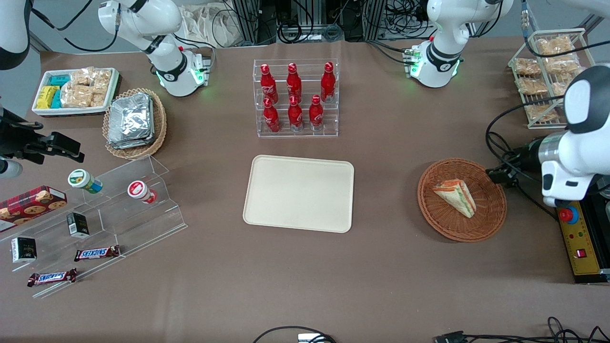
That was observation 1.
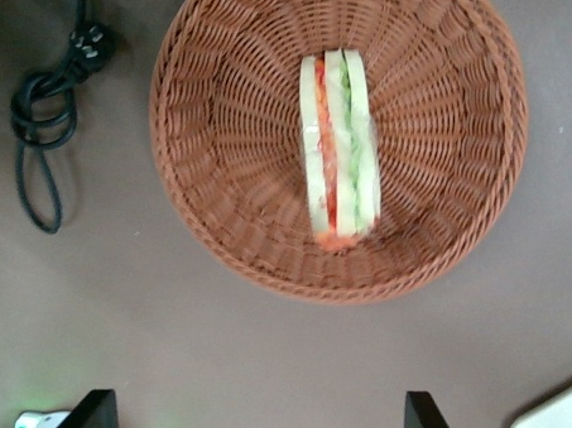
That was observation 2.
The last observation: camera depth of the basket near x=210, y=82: 42 cm
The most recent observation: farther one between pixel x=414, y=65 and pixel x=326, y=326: pixel x=326, y=326
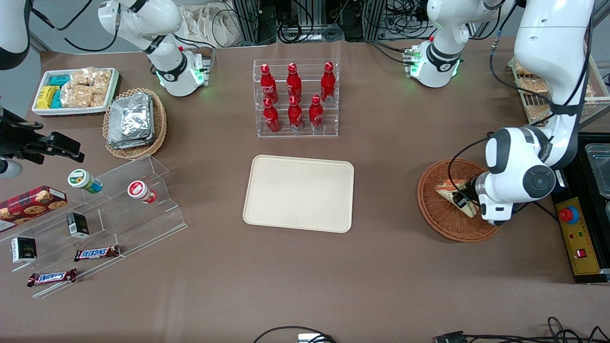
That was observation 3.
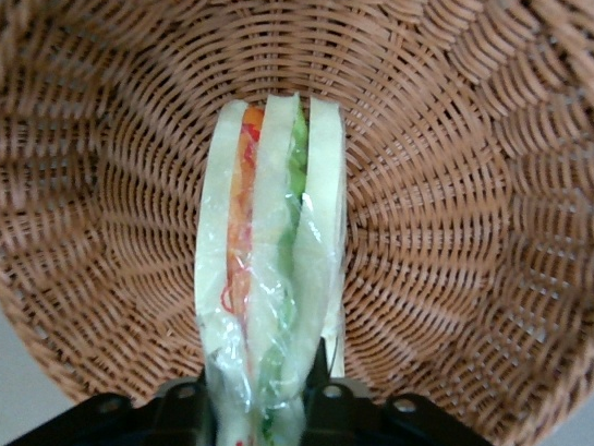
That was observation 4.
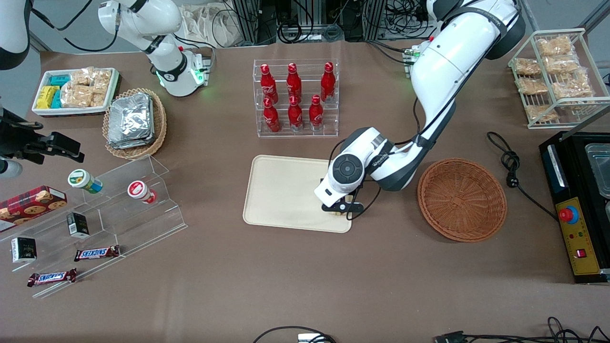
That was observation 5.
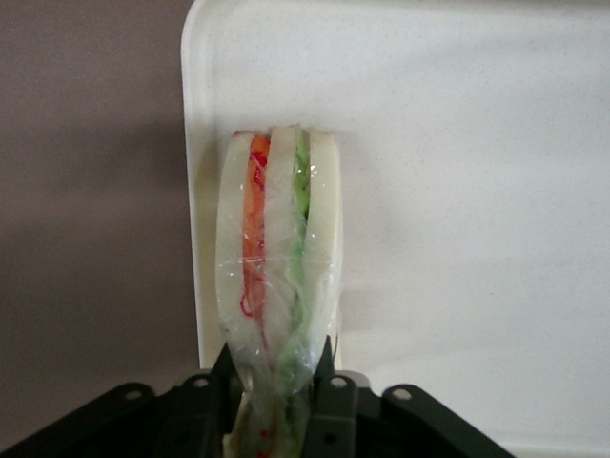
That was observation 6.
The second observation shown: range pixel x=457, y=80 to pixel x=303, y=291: 22 cm
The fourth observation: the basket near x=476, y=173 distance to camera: 19 cm
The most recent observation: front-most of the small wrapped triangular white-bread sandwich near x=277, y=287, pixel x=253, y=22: the small wrapped triangular white-bread sandwich near x=277, y=287
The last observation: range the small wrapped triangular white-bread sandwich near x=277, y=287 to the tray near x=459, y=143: 12 cm
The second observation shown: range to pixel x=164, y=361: 58 cm
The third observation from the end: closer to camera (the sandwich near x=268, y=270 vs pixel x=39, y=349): the sandwich near x=268, y=270
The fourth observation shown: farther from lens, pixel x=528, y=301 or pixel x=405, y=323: pixel x=405, y=323
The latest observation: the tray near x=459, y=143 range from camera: 18 cm
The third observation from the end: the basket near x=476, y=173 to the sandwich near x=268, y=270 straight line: 12 cm
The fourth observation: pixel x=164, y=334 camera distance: 26 cm
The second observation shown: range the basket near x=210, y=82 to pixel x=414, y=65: 17 cm
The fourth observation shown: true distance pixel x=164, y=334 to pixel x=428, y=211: 17 cm
